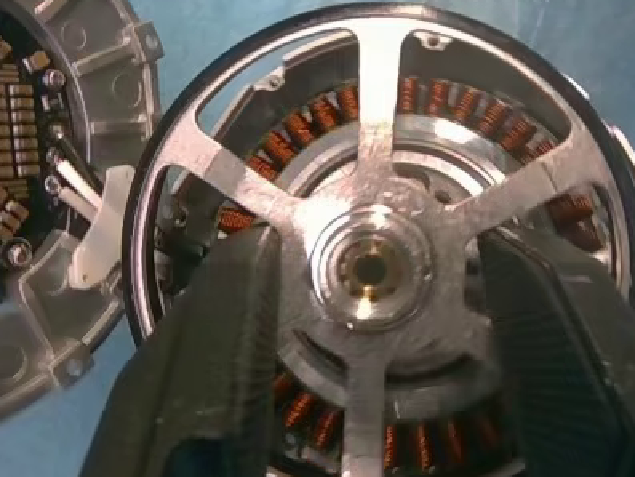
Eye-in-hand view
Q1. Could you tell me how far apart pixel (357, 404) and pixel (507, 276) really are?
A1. Approx. 0.032 m.

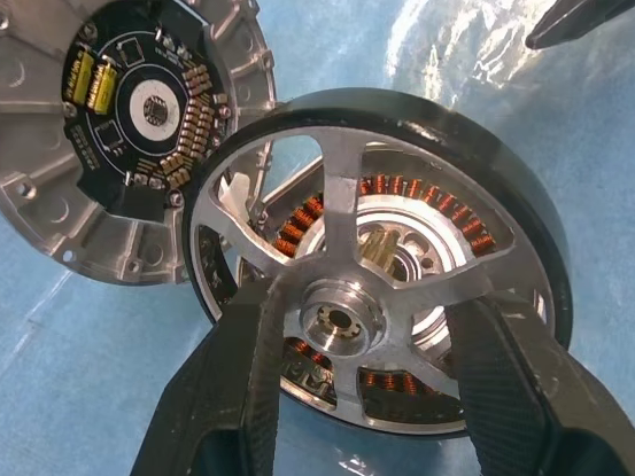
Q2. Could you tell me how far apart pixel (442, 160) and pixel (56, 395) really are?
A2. Approx. 0.176 m.

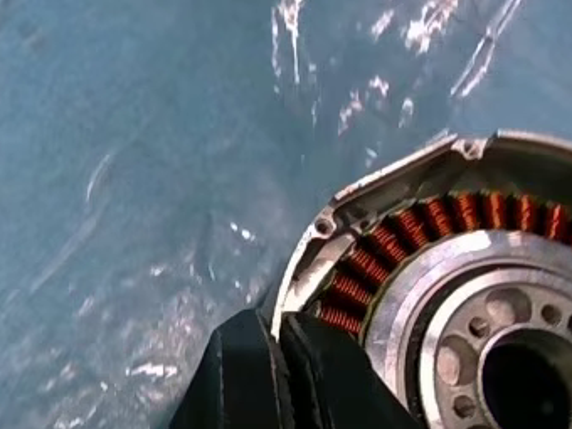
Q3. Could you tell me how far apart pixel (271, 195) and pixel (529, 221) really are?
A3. Approx. 0.052 m.

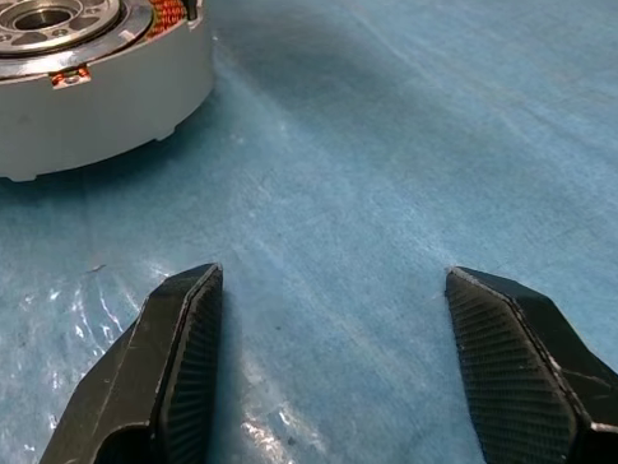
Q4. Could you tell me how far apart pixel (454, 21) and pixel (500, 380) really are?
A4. Approx. 0.169 m.

